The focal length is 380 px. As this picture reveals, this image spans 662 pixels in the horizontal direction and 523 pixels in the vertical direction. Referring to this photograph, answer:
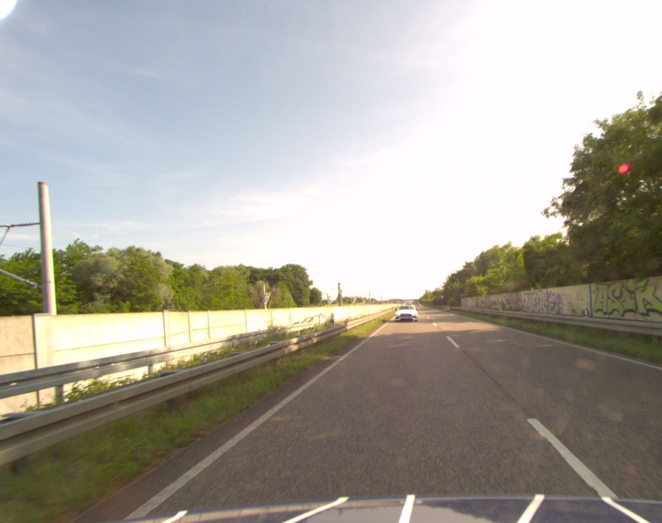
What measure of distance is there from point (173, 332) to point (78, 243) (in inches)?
2488

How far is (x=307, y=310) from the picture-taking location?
4371 cm

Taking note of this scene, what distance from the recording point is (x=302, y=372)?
915 cm

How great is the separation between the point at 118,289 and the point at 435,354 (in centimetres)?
6903

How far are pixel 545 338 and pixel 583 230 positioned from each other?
19.3 feet

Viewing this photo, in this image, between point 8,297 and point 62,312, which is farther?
point 8,297

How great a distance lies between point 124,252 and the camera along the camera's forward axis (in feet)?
241

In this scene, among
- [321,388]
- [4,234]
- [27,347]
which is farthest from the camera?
[4,234]

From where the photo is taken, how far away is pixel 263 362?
8.07m

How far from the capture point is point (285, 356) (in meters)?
9.25

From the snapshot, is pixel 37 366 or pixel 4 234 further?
pixel 4 234

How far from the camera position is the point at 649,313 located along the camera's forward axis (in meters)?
11.4

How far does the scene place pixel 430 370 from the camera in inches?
358

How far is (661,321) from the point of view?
1091 centimetres

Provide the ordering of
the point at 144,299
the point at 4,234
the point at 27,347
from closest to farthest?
1. the point at 27,347
2. the point at 4,234
3. the point at 144,299

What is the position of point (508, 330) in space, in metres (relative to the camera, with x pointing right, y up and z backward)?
(10.03, -3.78, -19.50)

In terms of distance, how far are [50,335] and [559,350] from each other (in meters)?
14.9

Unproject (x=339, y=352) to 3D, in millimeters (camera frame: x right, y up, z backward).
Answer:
(414, -3128, -13091)

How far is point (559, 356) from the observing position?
985 centimetres

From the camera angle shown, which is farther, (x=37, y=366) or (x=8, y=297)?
(x=8, y=297)

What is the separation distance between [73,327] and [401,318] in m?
22.3

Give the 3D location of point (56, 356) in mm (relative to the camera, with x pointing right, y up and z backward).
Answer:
(-7348, -2753, -12246)

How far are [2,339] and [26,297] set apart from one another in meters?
57.4
